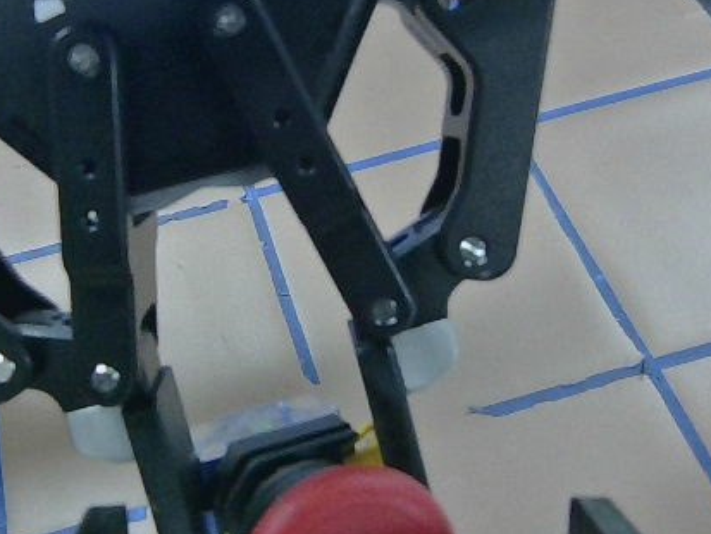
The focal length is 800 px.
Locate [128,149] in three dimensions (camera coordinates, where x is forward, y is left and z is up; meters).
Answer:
(0.149, 0.043, 0.023)

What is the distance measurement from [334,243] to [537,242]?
0.524 metres

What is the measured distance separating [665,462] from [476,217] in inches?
18.23

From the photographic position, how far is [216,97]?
0.487ft

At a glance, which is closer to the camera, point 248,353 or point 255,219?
point 248,353

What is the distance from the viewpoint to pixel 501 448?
567mm

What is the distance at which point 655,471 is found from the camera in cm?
56.0

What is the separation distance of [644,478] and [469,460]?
11.5 cm

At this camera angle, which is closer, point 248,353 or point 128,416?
point 128,416

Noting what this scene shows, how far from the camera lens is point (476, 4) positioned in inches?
5.85

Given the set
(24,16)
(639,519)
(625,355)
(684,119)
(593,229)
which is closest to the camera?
(24,16)

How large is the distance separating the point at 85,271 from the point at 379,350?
6.1 cm

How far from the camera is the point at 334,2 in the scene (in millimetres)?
147

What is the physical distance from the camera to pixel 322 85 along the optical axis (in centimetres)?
15.2

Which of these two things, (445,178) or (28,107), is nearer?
(28,107)

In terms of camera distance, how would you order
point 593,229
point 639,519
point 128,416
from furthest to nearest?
point 593,229
point 639,519
point 128,416

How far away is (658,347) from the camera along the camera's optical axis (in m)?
0.608

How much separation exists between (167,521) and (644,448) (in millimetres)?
470

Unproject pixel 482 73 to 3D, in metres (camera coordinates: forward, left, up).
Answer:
(0.153, -0.024, 0.037)

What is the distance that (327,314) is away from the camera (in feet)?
2.042

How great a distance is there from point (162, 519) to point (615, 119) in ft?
2.107

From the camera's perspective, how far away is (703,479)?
1.828ft

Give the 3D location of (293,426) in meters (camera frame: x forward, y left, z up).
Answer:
(0.174, 0.014, -0.035)
